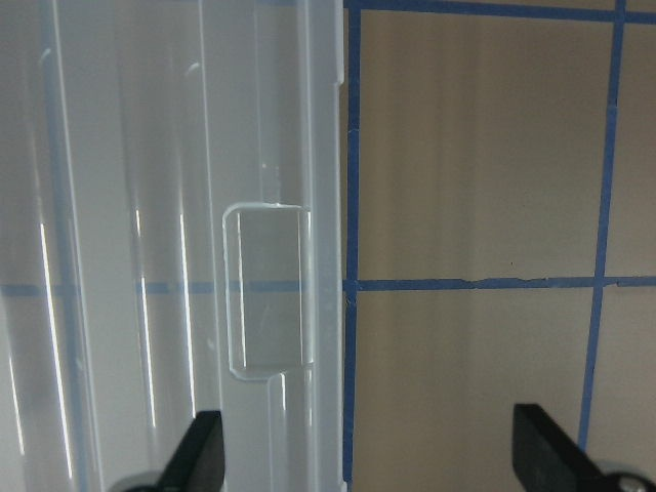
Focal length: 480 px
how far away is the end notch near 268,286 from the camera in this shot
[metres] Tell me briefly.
The depth of the end notch near 268,286 is 0.422 m.
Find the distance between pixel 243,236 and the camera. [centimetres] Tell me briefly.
The distance between the lens and pixel 243,236 is 41.3 cm.
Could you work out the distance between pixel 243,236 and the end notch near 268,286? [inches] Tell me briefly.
The straight-line distance between pixel 243,236 and the end notch near 268,286 is 1.9 in.
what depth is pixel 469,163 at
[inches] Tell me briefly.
Pixel 469,163 sits 16.7 in from the camera.
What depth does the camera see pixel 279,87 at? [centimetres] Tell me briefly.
Seen from the camera, pixel 279,87 lies at a depth of 39.6 cm.
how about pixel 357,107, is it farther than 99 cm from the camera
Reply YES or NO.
NO
